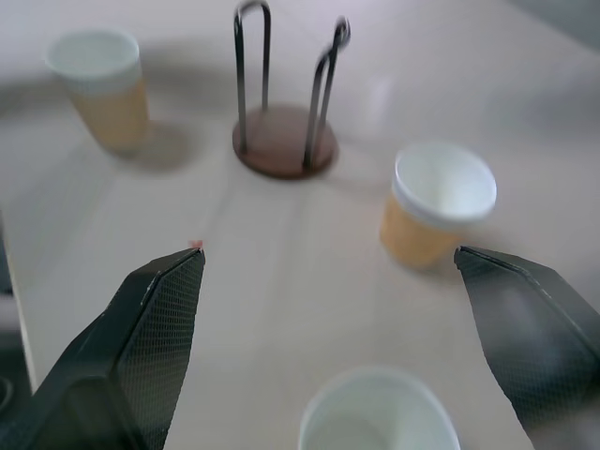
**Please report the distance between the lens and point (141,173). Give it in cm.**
It's 34.8 cm away.

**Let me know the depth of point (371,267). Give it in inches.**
I'd estimate 12.3 in.

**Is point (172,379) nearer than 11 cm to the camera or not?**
yes

